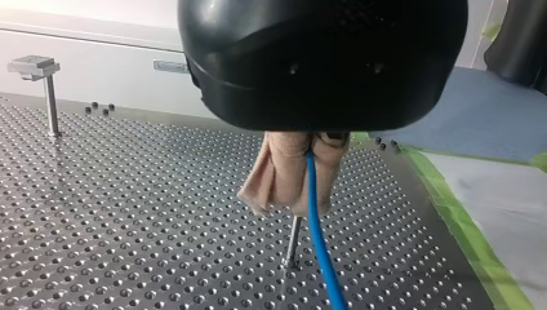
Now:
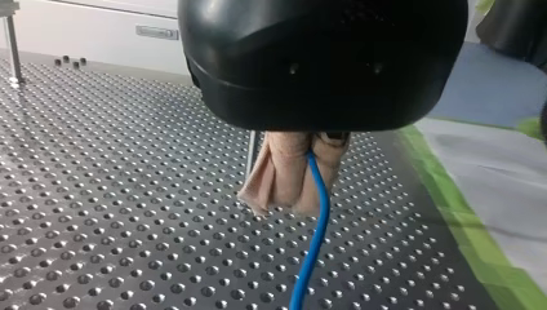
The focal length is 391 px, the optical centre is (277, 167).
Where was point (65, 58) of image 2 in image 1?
[94, 105]
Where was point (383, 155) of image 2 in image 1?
[410, 203]
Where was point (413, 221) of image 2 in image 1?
[448, 279]
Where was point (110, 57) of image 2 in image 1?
[128, 91]
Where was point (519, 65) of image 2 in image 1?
[529, 93]
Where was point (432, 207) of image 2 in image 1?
[464, 262]
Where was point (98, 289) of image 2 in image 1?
out of view
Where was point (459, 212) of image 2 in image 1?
[490, 266]
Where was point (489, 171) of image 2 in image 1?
[512, 216]
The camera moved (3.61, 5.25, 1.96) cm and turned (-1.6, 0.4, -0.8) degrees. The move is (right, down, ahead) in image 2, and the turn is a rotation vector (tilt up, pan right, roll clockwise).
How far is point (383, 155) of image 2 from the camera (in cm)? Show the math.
Same point in image 1: (410, 203)
Lens distortion: small
Corrected for the turn = (410, 203) rotated by (1.6, -0.4, 0.8) degrees = (406, 194)
Disparity in y = 194 - 155 = 39 px
Pixels from centre = 194 - 167 = 27 px
Depth = (focal length * move down - pixels from centre * move ahead) / disparity = (391 * 5.25 - 27 * 1.96) / 39 = (2052.75 - 52.92) / 39 = 1999.83 / 39 = 51.3 cm
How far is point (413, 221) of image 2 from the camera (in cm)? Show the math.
Same point in image 1: (448, 279)
Lens distortion: small
Corrected for the turn = (448, 279) rotated by (1.6, -0.4, 0.8) degrees = (442, 269)
Disparity in y = 269 - 221 = 48 px
Pixels from centre = 269 - 167 = 102 px
Depth = (focal length * move down - pixels from centre * move ahead) / disparity = (391 * 5.25 - 102 * 1.96) / 48 = (2052.75 - 199.92) / 48 = 1852.83 / 48 = 38.6 cm
